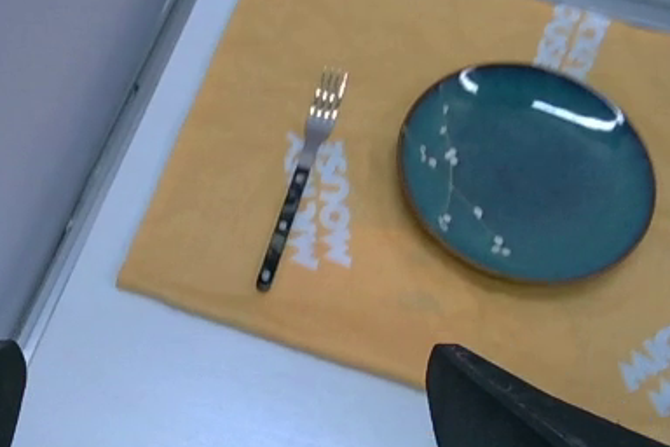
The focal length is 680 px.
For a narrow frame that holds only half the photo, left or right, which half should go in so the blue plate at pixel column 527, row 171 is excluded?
left
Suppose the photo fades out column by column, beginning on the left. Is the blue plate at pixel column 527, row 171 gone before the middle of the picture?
no
